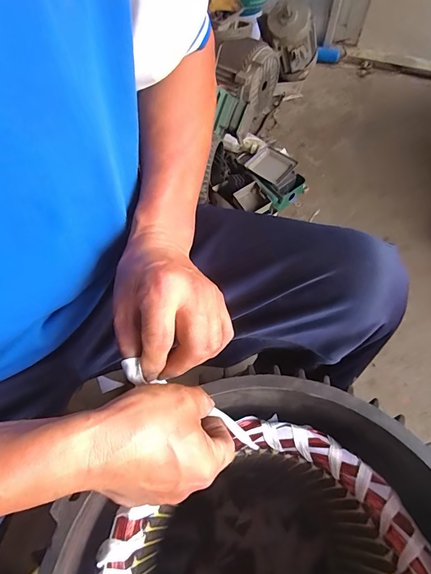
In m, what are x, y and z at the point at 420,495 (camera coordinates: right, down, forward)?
(0.175, 0.178, 0.310)

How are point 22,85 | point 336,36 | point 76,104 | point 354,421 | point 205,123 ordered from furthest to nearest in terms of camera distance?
point 336,36, point 205,123, point 354,421, point 76,104, point 22,85

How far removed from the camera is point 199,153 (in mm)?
360

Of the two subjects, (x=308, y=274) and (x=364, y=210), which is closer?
(x=308, y=274)

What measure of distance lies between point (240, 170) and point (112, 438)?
878 mm

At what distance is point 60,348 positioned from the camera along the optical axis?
0.362 metres

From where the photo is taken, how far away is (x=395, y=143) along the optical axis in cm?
126.8

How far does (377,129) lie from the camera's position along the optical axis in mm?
1283

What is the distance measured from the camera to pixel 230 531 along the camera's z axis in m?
0.631

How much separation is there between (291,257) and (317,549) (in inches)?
22.25

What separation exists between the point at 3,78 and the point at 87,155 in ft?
0.237

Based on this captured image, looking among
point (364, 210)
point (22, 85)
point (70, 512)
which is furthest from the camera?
point (364, 210)

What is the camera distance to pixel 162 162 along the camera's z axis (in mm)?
340

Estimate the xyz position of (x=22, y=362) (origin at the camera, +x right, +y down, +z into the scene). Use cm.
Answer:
(-18.1, 7.1, 34.1)

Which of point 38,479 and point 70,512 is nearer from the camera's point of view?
point 38,479

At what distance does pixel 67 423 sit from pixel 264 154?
0.938 metres

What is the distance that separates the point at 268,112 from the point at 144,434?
126.6 centimetres

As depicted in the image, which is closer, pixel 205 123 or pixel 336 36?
pixel 205 123

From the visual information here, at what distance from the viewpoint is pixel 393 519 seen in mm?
327

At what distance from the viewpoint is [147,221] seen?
0.324 metres

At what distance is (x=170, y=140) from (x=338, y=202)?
80.3 centimetres

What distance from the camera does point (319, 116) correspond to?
1290 millimetres

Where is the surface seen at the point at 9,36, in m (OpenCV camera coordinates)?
(-0.105, -0.128, 0.185)
